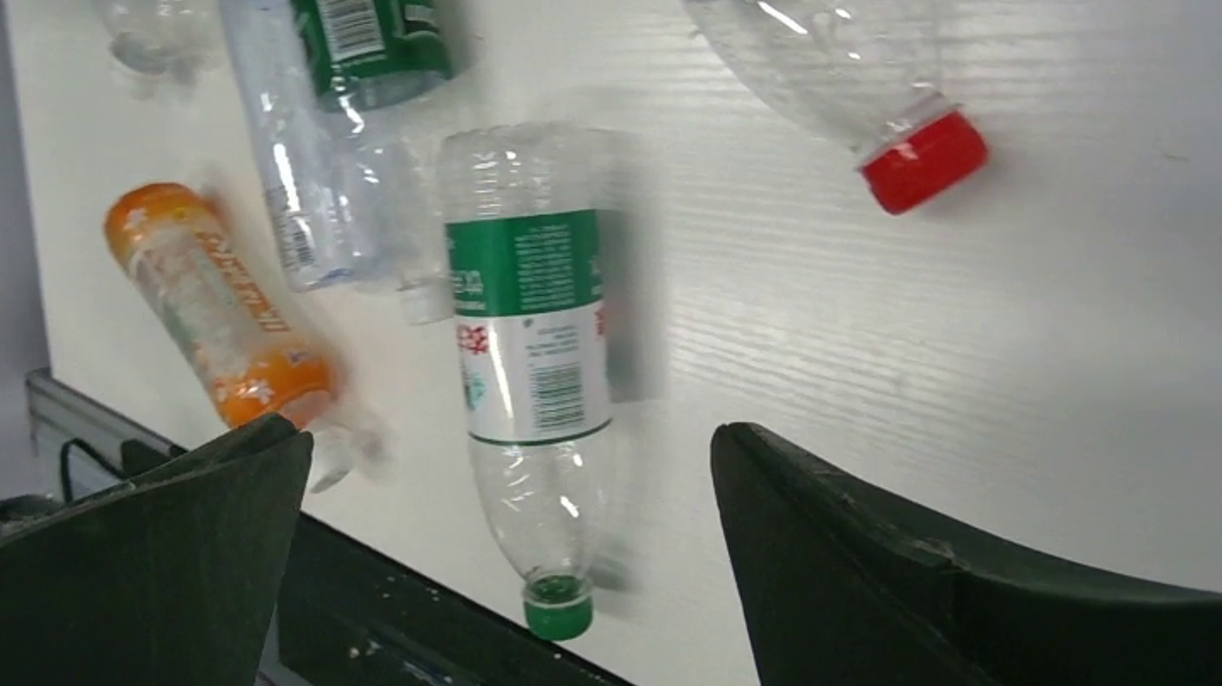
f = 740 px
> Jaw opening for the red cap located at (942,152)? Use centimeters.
1.8
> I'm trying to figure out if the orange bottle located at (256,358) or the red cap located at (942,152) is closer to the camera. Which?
red cap
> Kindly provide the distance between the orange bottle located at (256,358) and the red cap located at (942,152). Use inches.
13.5
